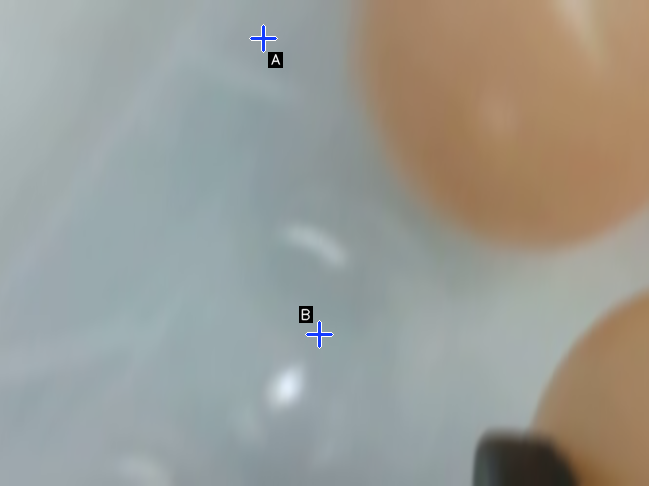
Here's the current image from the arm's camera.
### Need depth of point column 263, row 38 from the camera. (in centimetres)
About 20.5 centimetres.

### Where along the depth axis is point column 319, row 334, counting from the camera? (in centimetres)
About 20.4 centimetres.

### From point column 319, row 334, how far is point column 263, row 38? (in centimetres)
About 5.2 centimetres.

